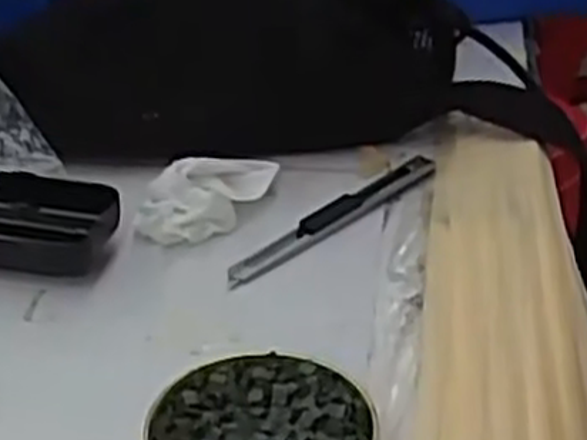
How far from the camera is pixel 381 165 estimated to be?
0.545 m

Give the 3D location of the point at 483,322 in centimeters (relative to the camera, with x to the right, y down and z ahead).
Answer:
(7.5, 4.0, 42.2)

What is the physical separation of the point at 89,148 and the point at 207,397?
8.17 inches

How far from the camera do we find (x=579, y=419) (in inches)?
14.98

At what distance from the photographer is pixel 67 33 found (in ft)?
1.868

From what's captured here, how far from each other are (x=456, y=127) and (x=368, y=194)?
0.083 metres

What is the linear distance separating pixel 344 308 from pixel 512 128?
0.576 feet

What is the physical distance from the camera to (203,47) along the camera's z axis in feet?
1.843

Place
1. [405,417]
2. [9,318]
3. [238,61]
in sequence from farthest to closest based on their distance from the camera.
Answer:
[238,61] → [9,318] → [405,417]

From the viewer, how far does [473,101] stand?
56.8cm

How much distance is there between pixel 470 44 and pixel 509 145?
0.187 feet

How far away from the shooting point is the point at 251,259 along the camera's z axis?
1.555 feet

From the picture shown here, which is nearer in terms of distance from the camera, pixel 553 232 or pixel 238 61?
pixel 553 232

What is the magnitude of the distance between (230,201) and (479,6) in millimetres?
270

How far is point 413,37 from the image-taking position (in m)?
0.565

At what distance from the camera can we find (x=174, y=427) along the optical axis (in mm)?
370

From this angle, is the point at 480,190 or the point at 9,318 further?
the point at 480,190

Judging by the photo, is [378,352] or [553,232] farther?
[553,232]

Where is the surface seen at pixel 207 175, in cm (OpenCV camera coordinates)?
(-4.1, -2.1, 50.2)

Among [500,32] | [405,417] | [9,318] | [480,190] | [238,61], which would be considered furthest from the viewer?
[500,32]

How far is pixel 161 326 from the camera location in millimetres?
435

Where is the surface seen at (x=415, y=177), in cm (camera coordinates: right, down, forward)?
(6.0, -2.1, 52.5)

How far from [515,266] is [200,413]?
0.153 metres
